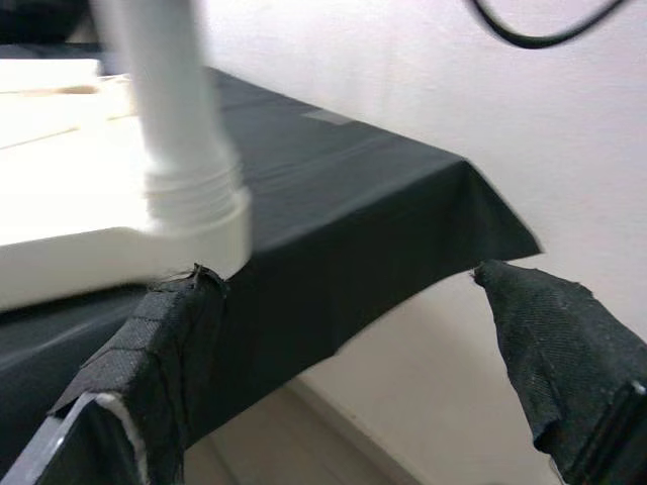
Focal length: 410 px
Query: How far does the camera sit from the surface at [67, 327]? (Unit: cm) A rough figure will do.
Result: 19 cm
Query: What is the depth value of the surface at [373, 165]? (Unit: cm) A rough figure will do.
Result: 37 cm
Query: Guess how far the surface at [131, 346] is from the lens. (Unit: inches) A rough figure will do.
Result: 3 in
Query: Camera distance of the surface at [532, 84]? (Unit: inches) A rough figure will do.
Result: 14 in
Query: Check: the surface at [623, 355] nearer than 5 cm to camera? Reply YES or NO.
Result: NO
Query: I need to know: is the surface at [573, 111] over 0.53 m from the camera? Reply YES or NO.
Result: NO
